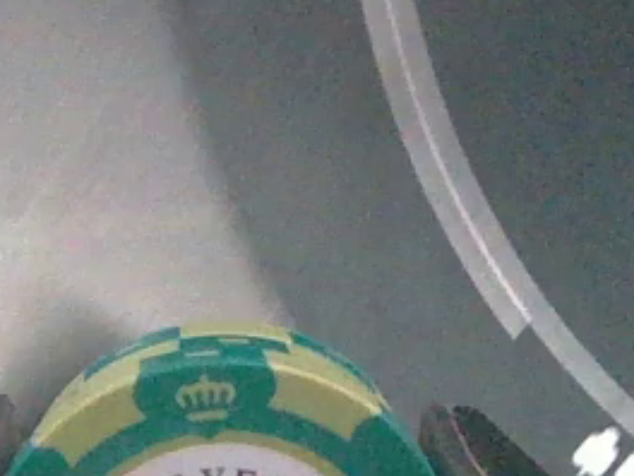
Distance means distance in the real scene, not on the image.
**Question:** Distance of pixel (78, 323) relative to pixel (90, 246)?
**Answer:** 18 mm

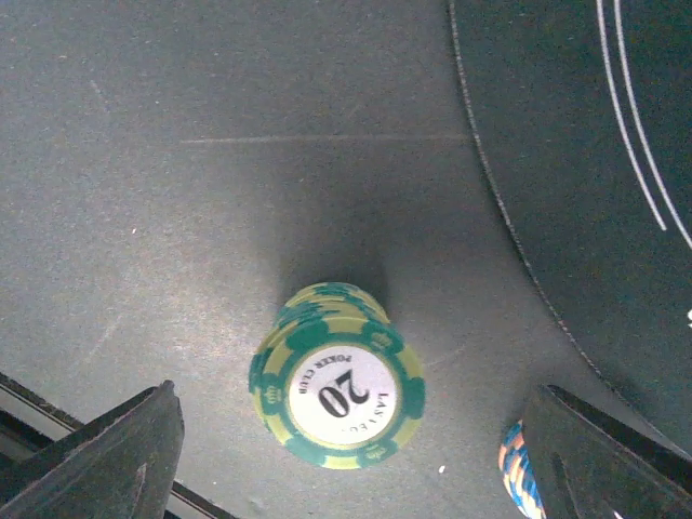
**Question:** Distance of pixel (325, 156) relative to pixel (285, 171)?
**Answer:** 14 mm

